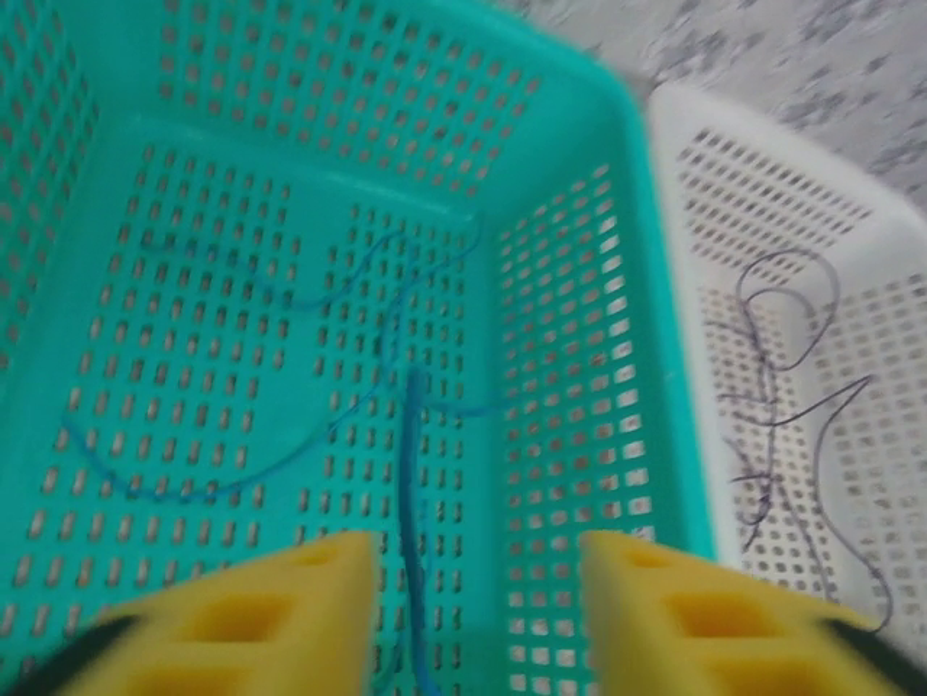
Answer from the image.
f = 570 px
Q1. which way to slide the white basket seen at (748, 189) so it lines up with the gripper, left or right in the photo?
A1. left

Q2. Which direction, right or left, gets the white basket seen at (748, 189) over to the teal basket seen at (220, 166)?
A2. left

